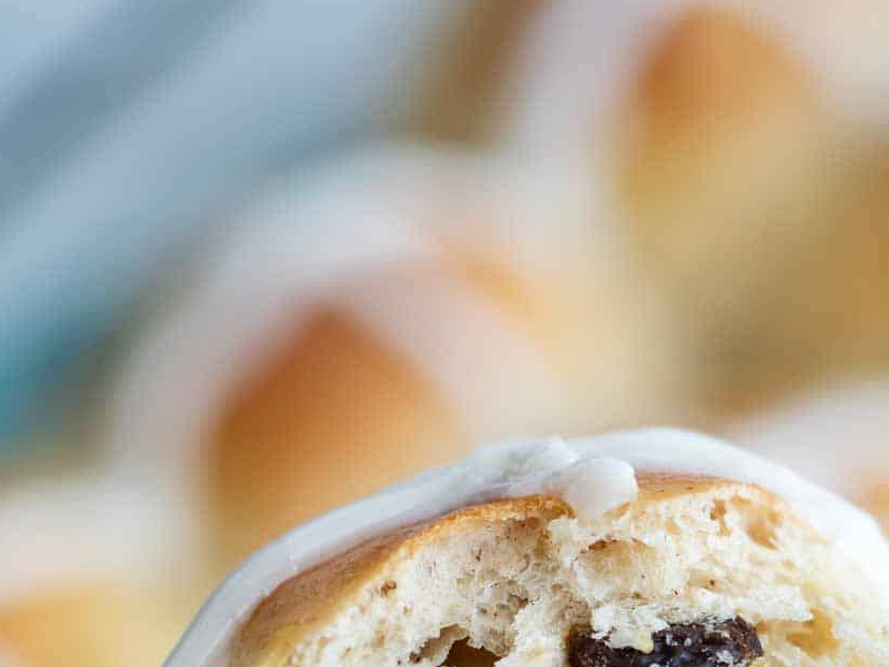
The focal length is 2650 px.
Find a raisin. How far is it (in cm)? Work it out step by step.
Position in the image: (672, 658)
Opposite edges: (570, 664), (761, 651)
Apparent size = sqrt((761 - 570)**2 + (664 - 651)**2) = 191 px
Real size ~ 1.4 cm
Depth = focal length * real size / apparent size = 2650 * 1.4 / 191 = 19.4 cm
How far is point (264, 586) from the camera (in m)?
0.201
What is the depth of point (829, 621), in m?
0.197
